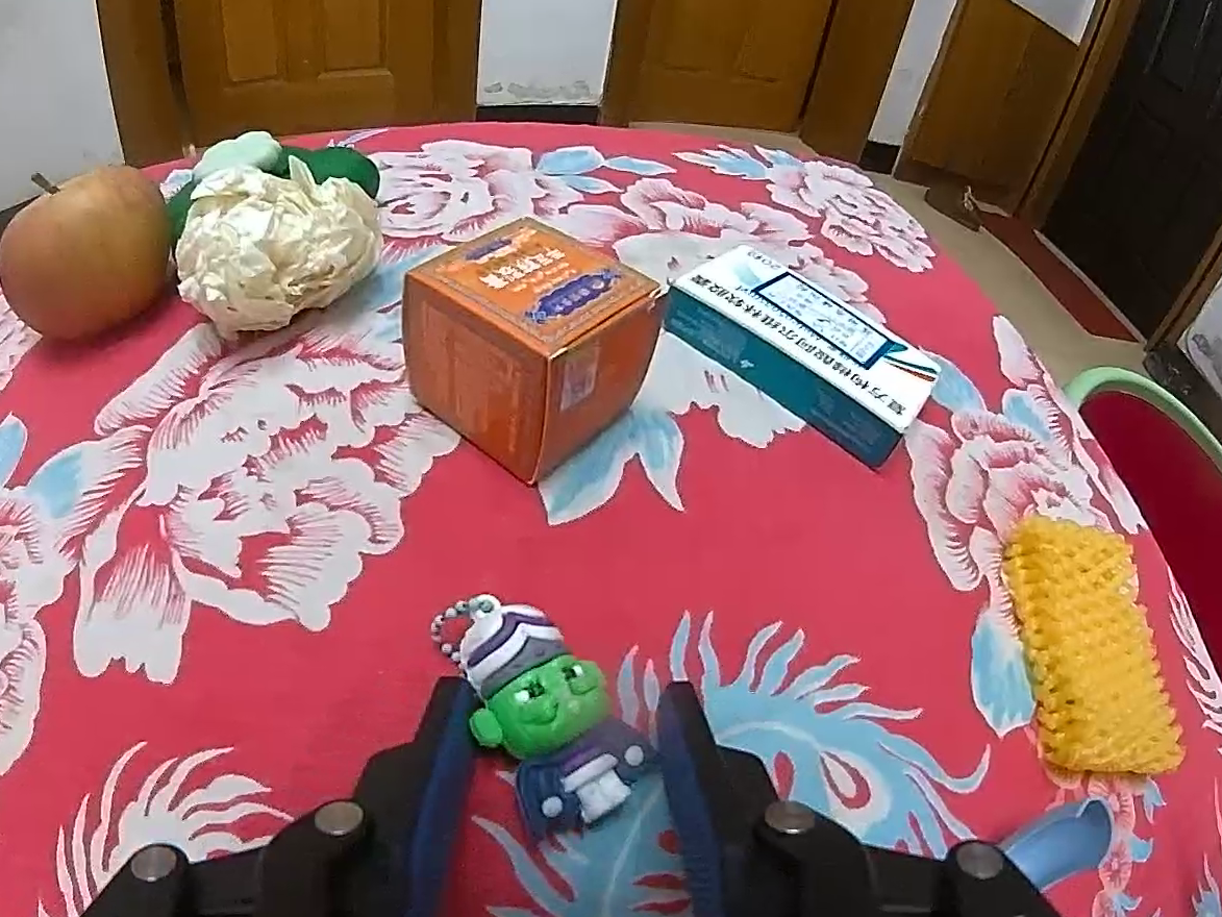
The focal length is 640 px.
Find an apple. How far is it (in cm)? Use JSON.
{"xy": [80, 250], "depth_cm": 15.0}
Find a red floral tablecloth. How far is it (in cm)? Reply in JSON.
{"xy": [218, 489], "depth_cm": 15.4}
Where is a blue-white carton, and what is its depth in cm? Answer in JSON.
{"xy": [799, 344], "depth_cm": 18.5}
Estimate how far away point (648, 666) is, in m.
0.139
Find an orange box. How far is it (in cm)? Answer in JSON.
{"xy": [525, 344], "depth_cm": 13.1}
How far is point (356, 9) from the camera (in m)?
1.260
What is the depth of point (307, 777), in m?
0.116
